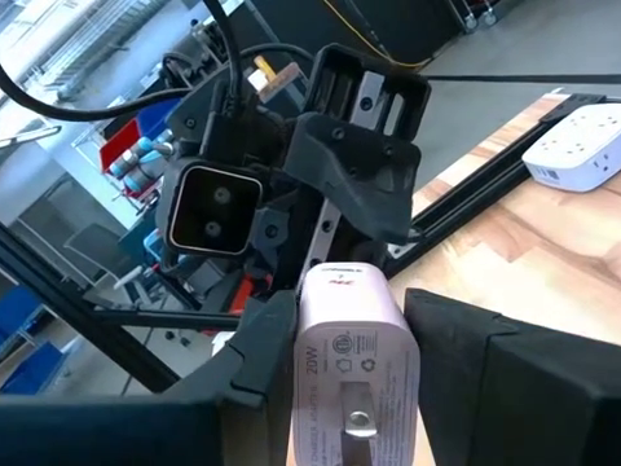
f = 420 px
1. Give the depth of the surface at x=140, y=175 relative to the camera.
Approx. 244.5 centimeters
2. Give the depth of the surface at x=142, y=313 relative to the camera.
Approx. 59.0 centimeters
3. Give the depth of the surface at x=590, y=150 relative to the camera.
Approx. 46.4 centimeters
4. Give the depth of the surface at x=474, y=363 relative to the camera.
Approx. 6.7 centimeters
